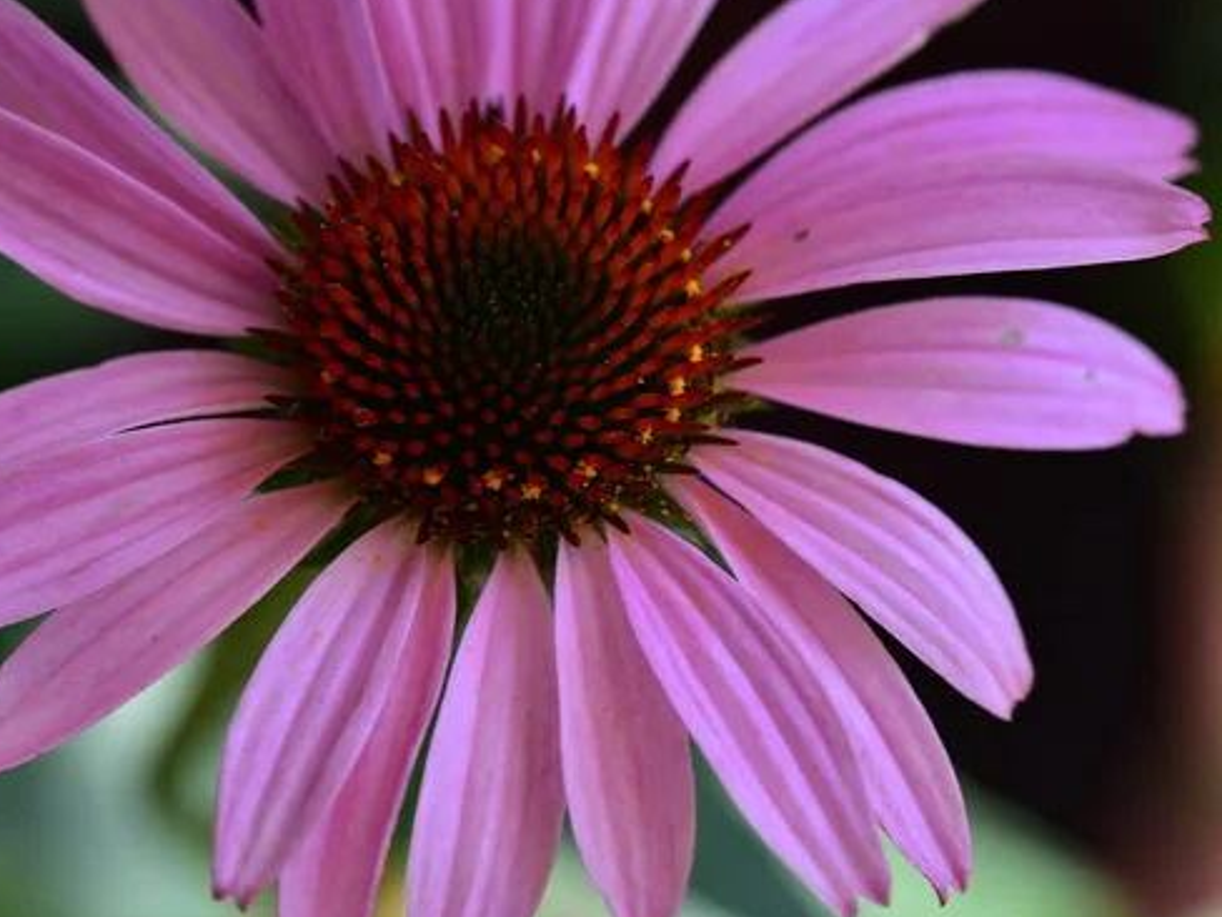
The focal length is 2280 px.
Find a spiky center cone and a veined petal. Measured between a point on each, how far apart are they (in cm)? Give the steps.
Spiky center cone: pixel (507, 326), depth ≈ 16.6 cm
Veined petal: pixel (952, 221), depth ≈ 16.0 cm
Difference in the image plane ≈ 3.2 cm
Depth difference = 16.6 - 16.0 = 0.6 cm
Straight-line distance = sqrt(difference in the image plane^2 + depth difference^2) = sqrt(3.2^2 + 0.6^2) = 3.3 cm
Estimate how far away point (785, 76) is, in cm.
17.2
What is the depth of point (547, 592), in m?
0.164
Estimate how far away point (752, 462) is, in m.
0.165
